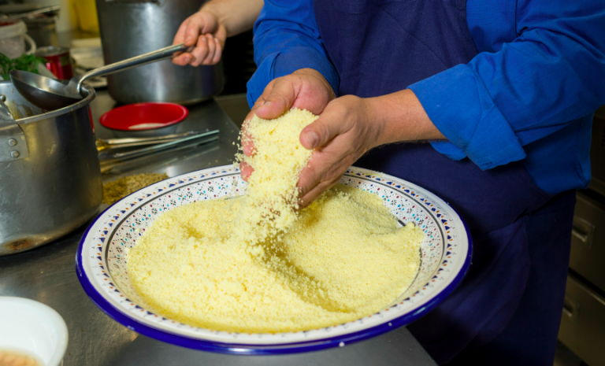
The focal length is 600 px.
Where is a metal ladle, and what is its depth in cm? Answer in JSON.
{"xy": [70, 90], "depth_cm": 91.0}
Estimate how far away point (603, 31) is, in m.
0.67
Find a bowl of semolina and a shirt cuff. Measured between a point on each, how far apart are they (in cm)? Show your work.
Bowl of semolina: pixel (272, 264), depth: about 68.9 cm
Shirt cuff: pixel (468, 119), depth: about 68.7 cm
Offset in the image plane: about 28.2 cm
Depth offset = 68.9 - 68.7 = 0.2 cm
Total distance = sqrt(offset in the image plane^2 + depth offset^2) = sqrt(28.2^2 + 0.2^2) = 28.2 cm
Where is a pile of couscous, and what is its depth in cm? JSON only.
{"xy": [274, 249], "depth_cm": 73.7}
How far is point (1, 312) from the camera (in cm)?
57.1
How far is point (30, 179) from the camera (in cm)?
74.1
